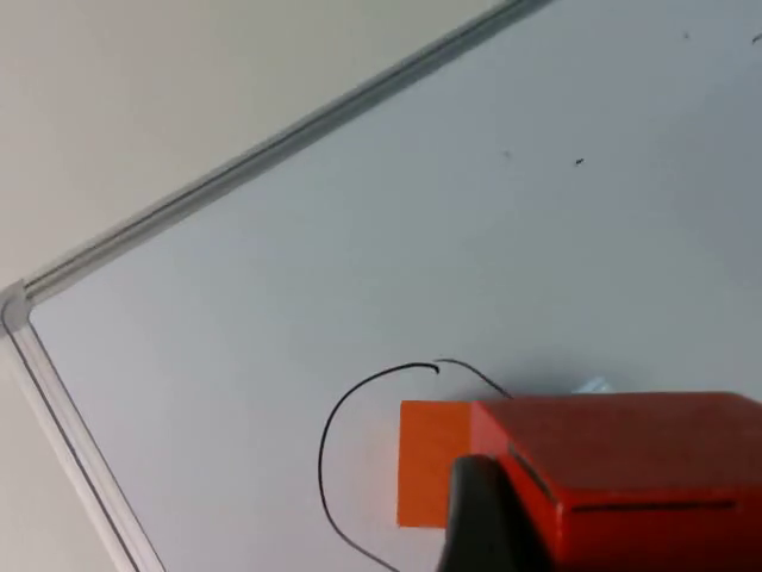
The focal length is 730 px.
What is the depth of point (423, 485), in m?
0.28
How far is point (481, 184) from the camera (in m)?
0.40
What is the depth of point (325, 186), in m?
0.40
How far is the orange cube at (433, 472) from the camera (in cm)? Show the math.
Actual size ≈ 4.7 cm
Opposite edges: (432, 527), (435, 402)
Size in the image = √((435 - 432)² + (527 - 402)²) = 125 px
Distance from the camera = focal length · actual size / size in the image = 730 · 4.7 / 125 = 27.4 cm
